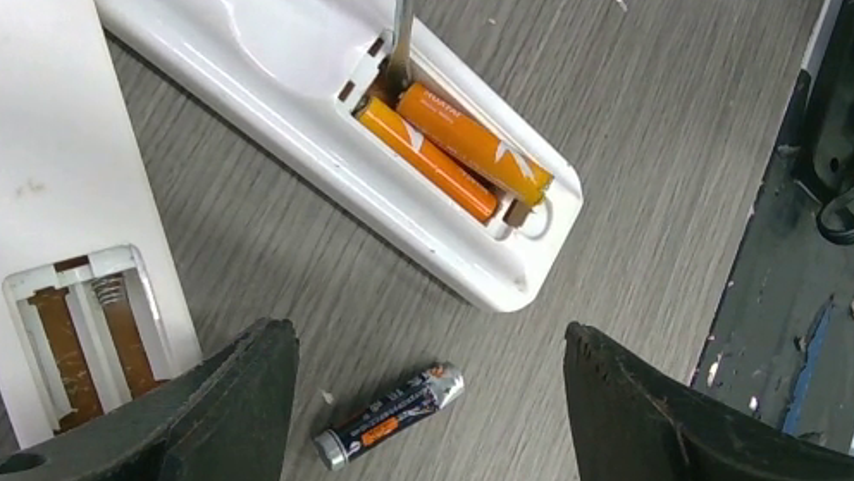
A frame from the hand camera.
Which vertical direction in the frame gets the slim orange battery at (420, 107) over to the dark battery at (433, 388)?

Down

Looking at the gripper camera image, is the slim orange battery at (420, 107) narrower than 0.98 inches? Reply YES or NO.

YES

